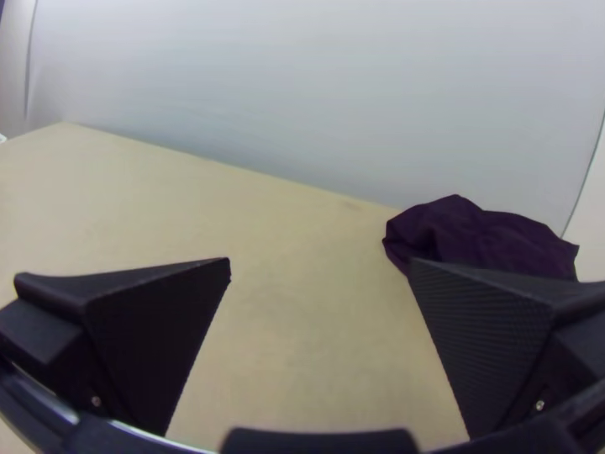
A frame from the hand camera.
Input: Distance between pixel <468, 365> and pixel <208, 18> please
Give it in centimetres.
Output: 66.6 centimetres
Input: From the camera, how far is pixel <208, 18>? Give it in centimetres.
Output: 46.5 centimetres
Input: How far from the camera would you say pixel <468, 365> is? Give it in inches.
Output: 2.5 inches
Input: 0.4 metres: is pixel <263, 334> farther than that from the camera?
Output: no
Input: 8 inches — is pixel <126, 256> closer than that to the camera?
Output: no
